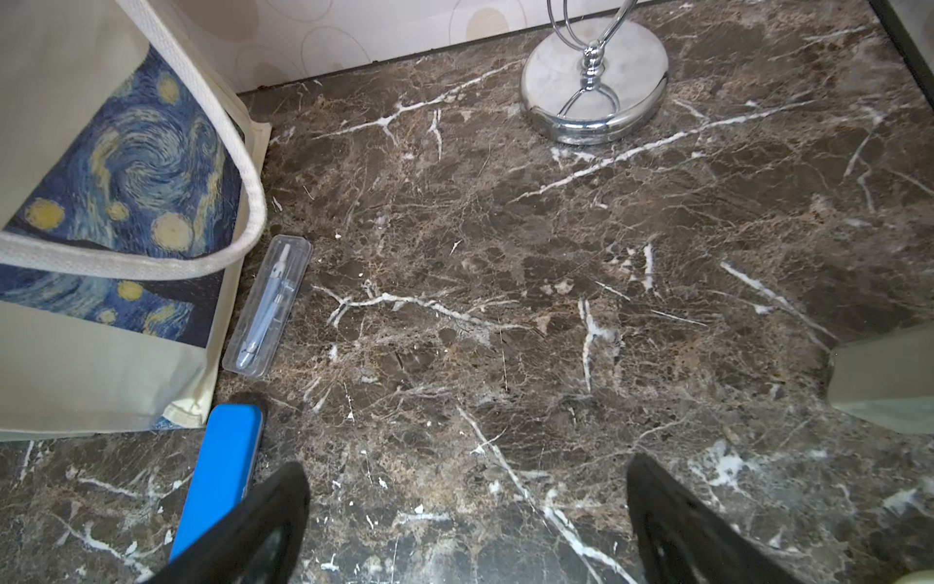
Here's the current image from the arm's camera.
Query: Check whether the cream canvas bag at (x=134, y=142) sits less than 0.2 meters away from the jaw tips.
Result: no
